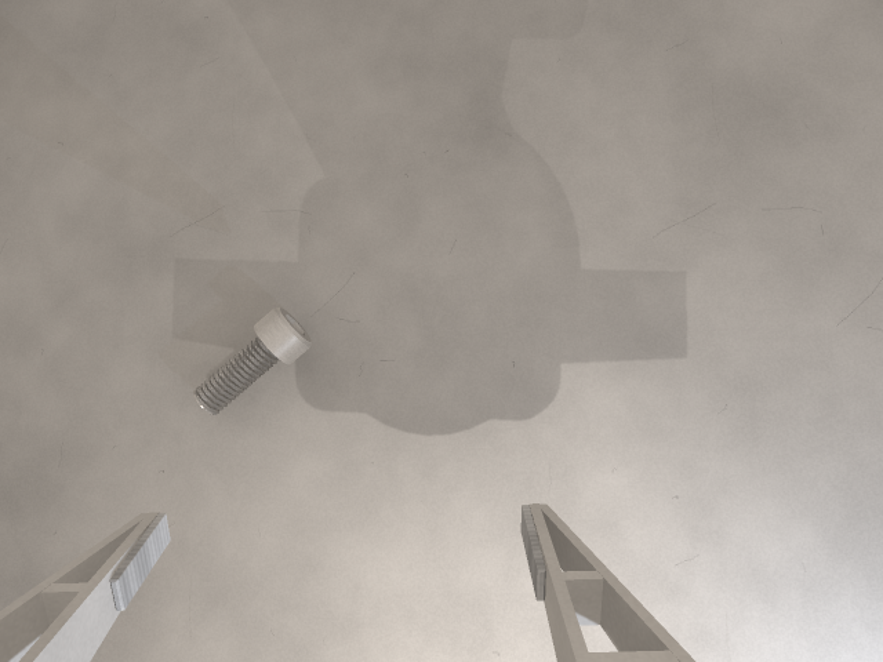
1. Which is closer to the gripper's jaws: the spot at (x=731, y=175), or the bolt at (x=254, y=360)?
bolt at (x=254, y=360)
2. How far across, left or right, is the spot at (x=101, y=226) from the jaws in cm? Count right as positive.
-11.1
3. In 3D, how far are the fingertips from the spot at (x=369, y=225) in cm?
12.4
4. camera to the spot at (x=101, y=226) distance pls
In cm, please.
24.3
